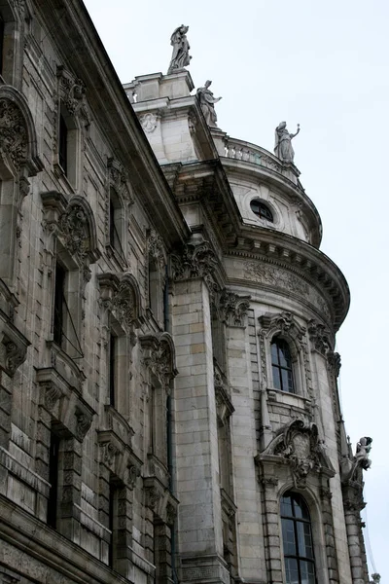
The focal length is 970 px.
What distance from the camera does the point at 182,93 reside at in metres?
34.5

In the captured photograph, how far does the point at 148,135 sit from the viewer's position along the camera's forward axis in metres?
33.2

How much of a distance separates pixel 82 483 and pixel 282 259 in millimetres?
19740

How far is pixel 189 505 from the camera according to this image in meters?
25.9

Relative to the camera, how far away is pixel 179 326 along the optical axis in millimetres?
29094

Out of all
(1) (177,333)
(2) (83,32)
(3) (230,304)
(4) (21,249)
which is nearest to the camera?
(4) (21,249)

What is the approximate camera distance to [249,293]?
35.5 metres

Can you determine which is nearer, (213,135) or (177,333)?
(177,333)

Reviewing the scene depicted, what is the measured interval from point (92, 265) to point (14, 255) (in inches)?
199

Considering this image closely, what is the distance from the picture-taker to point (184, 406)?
90.3 ft

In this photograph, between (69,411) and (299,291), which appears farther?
(299,291)

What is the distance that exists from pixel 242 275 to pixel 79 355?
16.9 meters

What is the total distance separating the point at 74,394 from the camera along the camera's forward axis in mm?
18484

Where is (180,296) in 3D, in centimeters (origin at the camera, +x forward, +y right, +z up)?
(2964, -43, -13)

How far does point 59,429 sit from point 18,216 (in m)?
4.04

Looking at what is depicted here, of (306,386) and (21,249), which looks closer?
(21,249)

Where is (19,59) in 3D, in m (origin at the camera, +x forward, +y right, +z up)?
(18.81, -3.39, 4.50)

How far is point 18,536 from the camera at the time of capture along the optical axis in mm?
14758

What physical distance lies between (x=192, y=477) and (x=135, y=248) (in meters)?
6.39

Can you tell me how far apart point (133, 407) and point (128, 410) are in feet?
2.32

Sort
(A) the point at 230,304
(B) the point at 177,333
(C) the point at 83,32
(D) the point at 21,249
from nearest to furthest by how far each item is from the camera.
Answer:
(D) the point at 21,249, (C) the point at 83,32, (B) the point at 177,333, (A) the point at 230,304

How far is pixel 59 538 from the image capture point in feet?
53.4

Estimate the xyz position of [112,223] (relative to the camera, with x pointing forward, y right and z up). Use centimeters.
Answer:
(2481, -210, 175)
